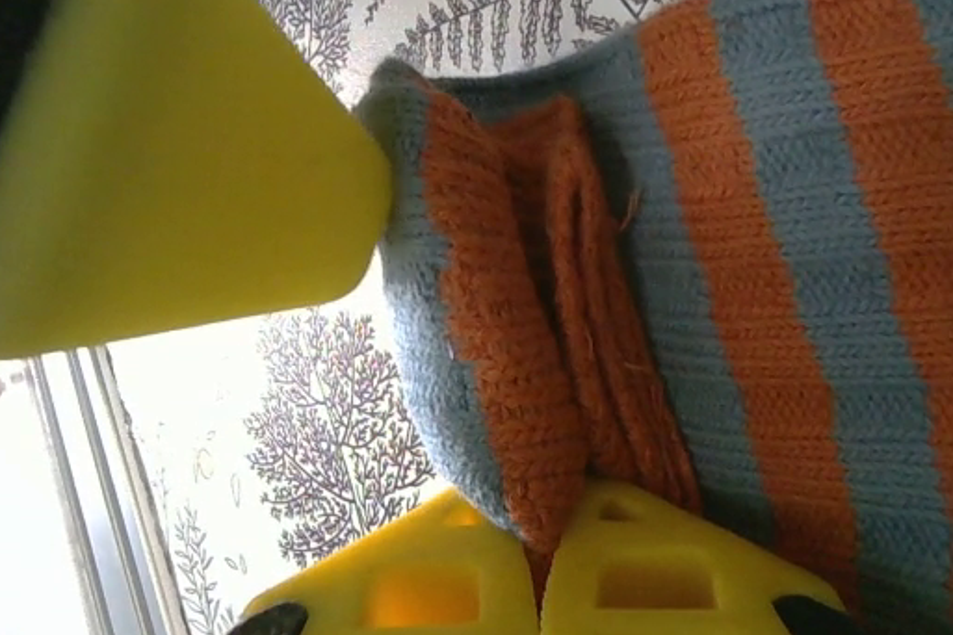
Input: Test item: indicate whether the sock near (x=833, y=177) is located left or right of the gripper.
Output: Right.
